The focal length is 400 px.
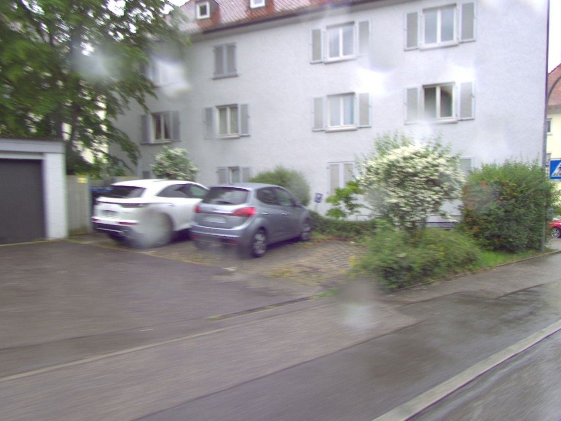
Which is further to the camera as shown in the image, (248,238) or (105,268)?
(248,238)

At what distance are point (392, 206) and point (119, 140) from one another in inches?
526

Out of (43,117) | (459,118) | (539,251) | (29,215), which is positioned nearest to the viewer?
(29,215)

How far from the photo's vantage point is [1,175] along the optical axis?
32.1 feet

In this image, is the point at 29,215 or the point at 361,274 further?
the point at 29,215

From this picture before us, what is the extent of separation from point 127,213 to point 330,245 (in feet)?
16.9

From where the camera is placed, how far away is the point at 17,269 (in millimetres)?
6904

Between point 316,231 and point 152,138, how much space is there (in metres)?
15.5

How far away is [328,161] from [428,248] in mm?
9469

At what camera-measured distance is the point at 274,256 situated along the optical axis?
8.90m

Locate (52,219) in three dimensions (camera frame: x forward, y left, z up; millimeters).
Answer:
(10411, 6134, -232)

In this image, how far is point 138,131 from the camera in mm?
20035

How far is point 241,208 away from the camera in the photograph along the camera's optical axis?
8691mm

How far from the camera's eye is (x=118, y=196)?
9382 millimetres

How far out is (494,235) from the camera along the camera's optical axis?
1169 centimetres

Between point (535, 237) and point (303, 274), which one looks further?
point (535, 237)

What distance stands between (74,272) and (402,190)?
6.26 metres

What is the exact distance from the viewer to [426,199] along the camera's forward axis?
798cm

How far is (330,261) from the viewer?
8.62 metres

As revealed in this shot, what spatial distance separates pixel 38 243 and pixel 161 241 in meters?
3.14

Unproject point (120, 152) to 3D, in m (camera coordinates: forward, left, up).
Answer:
(20.46, 8.34, 2.90)

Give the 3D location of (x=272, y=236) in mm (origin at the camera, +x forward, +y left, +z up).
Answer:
(9584, 206, -596)

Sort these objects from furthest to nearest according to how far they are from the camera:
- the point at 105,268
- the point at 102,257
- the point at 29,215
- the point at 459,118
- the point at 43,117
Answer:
the point at 459,118 → the point at 43,117 → the point at 29,215 → the point at 102,257 → the point at 105,268
